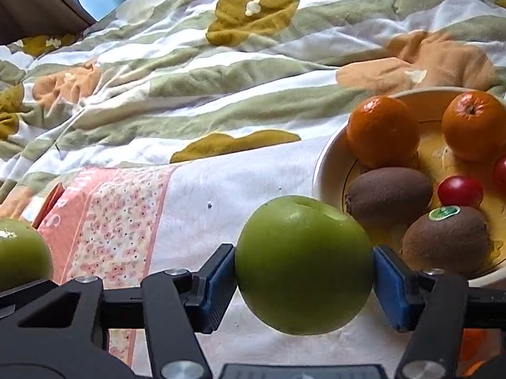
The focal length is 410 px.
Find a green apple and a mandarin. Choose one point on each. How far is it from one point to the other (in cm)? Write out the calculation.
Green apple: pixel (302, 258), depth: about 11.7 cm
Mandarin: pixel (382, 126), depth: about 32.4 cm
Gap across the image: about 8.4 cm
Depth gap = 32.4 - 11.7 = 20.7 cm
Distance = sqrt(gap across the image^2 + depth gap^2) = sqrt(8.4^2 + 20.7^2) = 22.3 cm
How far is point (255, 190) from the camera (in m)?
0.386
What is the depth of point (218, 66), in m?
0.872
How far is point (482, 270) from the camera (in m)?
0.259
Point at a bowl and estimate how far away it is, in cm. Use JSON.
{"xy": [337, 162], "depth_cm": 35.1}
